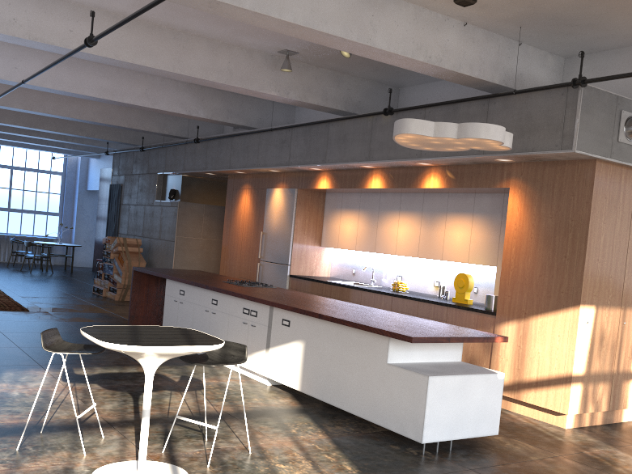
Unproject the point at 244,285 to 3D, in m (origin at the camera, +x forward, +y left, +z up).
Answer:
(9.36, 0.93, -0.64)

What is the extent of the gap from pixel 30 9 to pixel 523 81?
5.28 metres

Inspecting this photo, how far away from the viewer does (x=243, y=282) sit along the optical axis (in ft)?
31.1

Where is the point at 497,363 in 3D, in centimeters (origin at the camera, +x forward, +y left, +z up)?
(781, -201, -140)

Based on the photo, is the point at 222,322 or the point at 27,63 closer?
the point at 222,322

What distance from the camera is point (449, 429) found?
5841 mm

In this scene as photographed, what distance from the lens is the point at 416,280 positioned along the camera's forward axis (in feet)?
33.5

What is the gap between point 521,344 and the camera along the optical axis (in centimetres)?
755

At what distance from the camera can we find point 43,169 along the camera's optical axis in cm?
2334

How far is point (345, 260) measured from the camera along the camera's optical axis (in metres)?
11.7

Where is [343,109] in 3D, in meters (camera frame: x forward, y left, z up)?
(10.02, -0.38, 1.76)

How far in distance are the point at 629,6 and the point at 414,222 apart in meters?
4.35

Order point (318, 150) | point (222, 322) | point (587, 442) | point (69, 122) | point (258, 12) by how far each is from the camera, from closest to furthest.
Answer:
1. point (258, 12)
2. point (587, 442)
3. point (222, 322)
4. point (318, 150)
5. point (69, 122)

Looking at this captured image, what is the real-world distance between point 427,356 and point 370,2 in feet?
10.7

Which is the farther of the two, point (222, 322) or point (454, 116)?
point (222, 322)

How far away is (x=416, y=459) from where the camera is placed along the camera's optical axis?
5.61 meters

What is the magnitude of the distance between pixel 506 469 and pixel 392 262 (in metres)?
5.39

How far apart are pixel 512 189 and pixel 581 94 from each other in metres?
1.48

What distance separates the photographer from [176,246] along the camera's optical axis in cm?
1445

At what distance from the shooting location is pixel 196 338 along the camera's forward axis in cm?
473

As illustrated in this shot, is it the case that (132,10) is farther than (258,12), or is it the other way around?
(132,10)

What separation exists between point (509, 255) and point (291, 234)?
4.58m

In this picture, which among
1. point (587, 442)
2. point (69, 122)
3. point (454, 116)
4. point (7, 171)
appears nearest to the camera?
point (587, 442)
